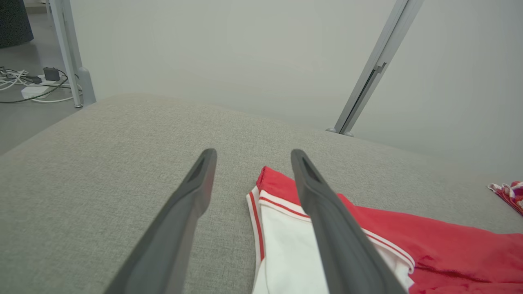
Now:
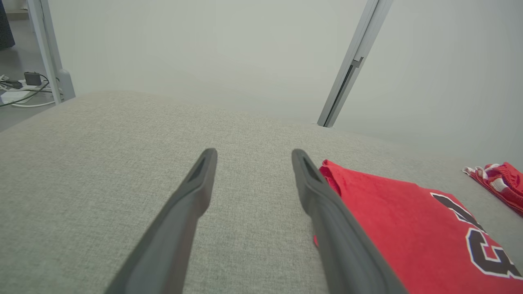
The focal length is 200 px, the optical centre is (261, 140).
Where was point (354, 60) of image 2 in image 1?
[376, 65]
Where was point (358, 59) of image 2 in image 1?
[381, 64]
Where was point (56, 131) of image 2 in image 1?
[86, 140]
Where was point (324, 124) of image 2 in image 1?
[340, 130]
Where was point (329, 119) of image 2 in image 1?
[347, 125]
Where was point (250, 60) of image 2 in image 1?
[269, 62]
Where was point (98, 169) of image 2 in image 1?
[132, 184]
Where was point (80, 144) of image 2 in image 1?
[112, 156]
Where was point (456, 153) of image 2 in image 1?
[476, 162]
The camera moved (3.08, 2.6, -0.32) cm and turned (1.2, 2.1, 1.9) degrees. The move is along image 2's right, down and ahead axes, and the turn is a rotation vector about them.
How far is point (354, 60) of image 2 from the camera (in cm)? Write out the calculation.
In image 1: (376, 65)
Lens distortion: small
Without the rotation = (376, 65) rotated by (-1.2, -2.1, -1.9) degrees = (363, 68)
Disparity in x = 363 − 354 = 9 px, too small to triangulate
Estimated depth ≈ 65.8 cm
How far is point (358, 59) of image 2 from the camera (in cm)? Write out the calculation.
In image 1: (381, 64)
Lens distortion: small
Without the rotation = (381, 64) rotated by (-1.2, -2.1, -1.9) degrees = (368, 67)
Disparity in x = 368 − 358 = 10 px
Pixels from centre = 368 − 261 = 107 px
Depth = (focal length × move right − pixels from centre × move ahead) / disparity = (200 × 3.08 − 107 × (-0.32)) / 10 = (616 − (-34.24)) / 10 = 650.24 / 10 = 65.0 cm
